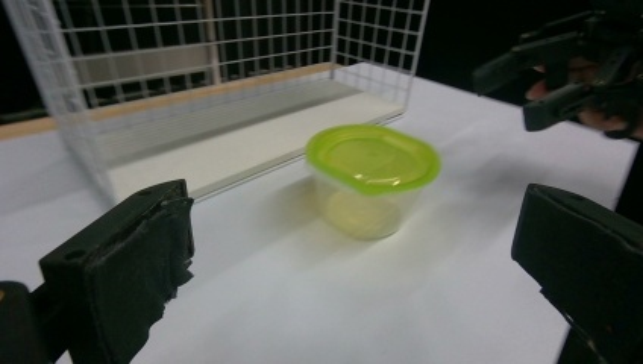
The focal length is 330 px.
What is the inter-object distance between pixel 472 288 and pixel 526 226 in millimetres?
169

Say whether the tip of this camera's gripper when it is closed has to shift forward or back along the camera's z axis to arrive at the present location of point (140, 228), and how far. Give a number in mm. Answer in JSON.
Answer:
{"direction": "back", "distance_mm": 44}

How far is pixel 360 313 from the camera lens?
0.21 m

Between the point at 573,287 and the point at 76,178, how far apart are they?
0.37 m

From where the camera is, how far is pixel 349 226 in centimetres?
27.2

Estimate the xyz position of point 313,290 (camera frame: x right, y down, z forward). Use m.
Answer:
(-0.005, 0.074, 0.223)

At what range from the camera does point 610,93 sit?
24.3cm

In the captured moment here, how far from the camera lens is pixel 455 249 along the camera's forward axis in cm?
26.7

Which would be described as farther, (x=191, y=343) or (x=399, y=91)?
(x=399, y=91)

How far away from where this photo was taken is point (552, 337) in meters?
0.20

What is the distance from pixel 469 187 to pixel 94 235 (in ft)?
1.14

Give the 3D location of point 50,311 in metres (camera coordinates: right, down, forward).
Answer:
(-0.046, 0.022, 0.055)

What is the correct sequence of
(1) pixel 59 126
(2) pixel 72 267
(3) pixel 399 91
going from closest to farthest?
(2) pixel 72 267, (1) pixel 59 126, (3) pixel 399 91

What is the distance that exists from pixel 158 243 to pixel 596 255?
9.5 cm

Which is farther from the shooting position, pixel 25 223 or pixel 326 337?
pixel 25 223

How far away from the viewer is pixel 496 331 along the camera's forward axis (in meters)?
0.21

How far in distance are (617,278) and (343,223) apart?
0.21 m

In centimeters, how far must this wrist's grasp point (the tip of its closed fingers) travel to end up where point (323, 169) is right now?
12.3

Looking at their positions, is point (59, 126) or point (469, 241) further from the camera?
point (59, 126)

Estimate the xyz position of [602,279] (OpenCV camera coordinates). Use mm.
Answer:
(58, 20, 67)

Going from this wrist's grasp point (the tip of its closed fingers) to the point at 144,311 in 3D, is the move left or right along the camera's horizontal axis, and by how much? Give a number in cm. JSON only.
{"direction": "left", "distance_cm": 4.8}

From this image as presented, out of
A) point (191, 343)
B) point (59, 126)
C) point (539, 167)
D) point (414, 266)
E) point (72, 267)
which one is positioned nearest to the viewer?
point (72, 267)

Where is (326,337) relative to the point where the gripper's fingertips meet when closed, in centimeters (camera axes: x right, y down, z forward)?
(-0.7, 8.7, 8.3)

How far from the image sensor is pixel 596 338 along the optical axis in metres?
0.07

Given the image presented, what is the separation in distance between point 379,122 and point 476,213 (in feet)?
0.64

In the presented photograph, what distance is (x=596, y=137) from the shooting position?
477 mm

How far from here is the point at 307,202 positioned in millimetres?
304
